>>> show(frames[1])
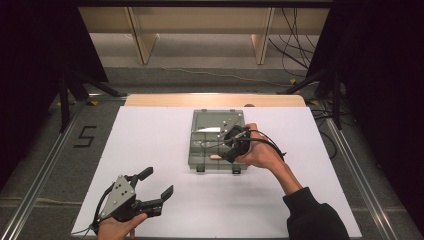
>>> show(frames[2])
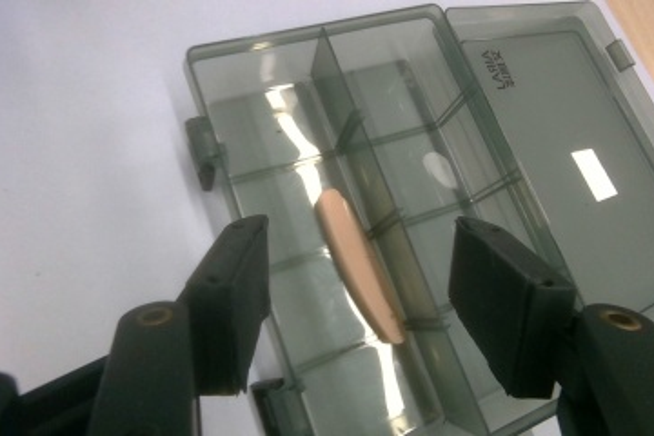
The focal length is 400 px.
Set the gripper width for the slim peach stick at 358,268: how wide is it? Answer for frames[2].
20 mm.
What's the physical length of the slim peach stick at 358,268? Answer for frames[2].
80 mm.
